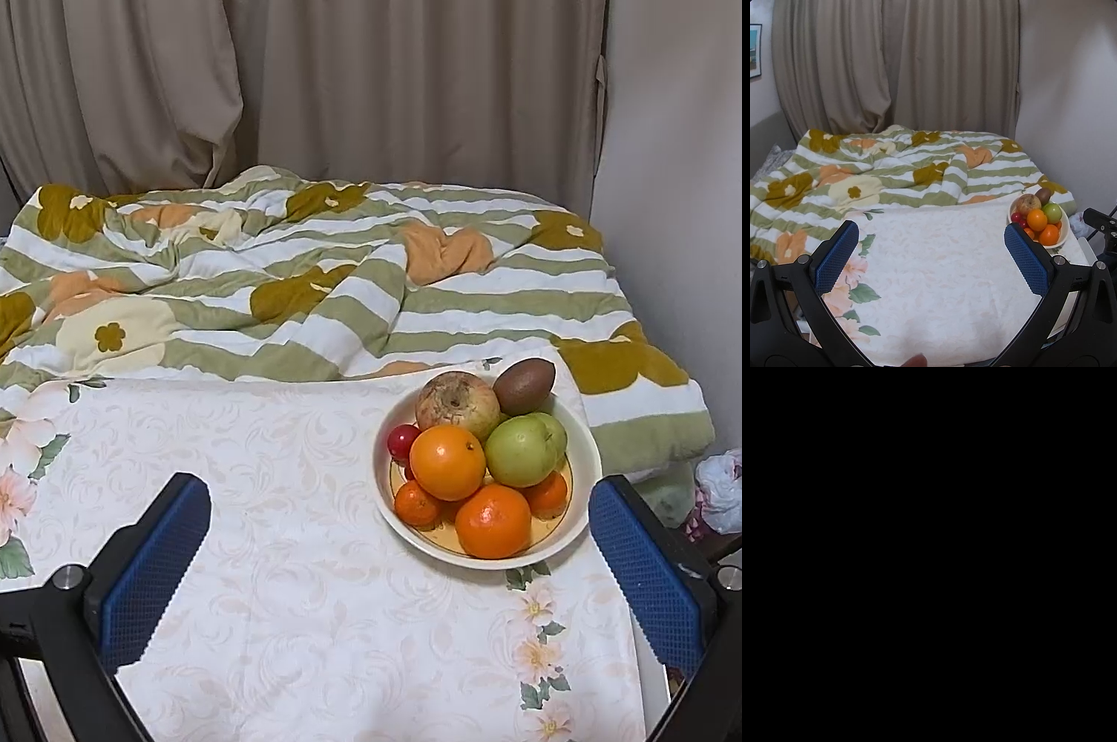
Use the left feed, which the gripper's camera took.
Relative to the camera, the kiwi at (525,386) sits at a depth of 38 centimeters.
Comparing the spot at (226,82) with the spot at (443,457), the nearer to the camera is the spot at (443,457).
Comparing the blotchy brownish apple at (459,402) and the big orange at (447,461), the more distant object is the blotchy brownish apple.
